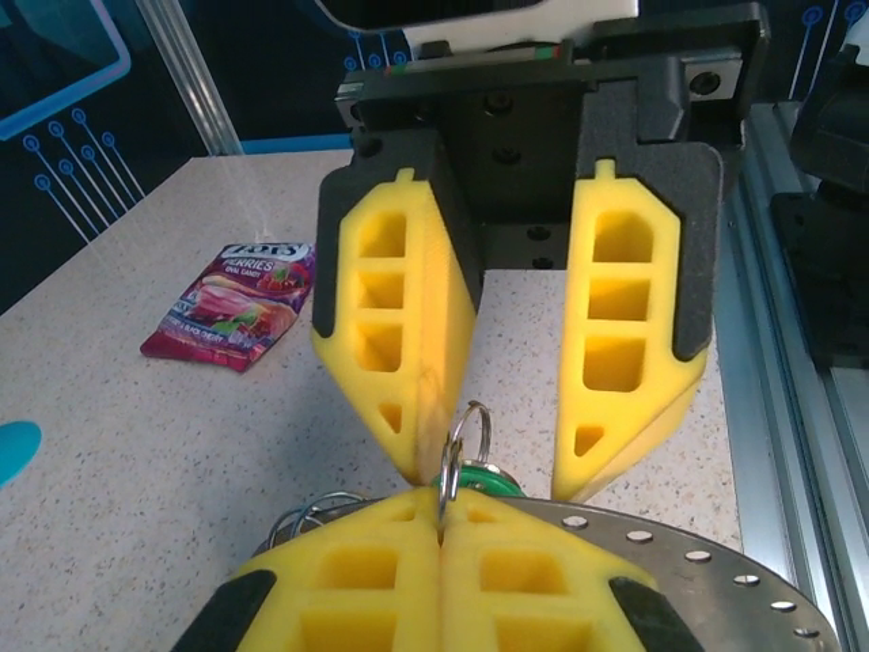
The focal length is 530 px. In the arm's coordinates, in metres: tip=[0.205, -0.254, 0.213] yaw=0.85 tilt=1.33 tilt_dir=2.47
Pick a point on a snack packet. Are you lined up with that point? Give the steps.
Snack packet: pixel (249, 295)
Spot straight below the gripper: below the image
Gap right in the image ≈ -0.207 m
Gap up in the image ≈ 0.322 m
Image right, in the arm's axes = (cos(yaw), sin(yaw)) = (cos(0.85), sin(0.85)) = (0.660, 0.751)
Image up, in the arm's axes = (-sin(yaw), cos(yaw)) = (-0.751, 0.660)
Move = gap right × image right + gap up × image up = -0.207 × (0.660, 0.751) + 0.322 × (-0.751, 0.660) = (-0.378, 0.057) m
Target = tip + move = (0.205, -0.254) + (-0.378, 0.057) = (-0.173, -0.197) m
Length of the move = √((-0.378)² + 0.057²) = 0.382 m
Lined up (within 0.02 m)? 0.382 ≥ 0.02, so no
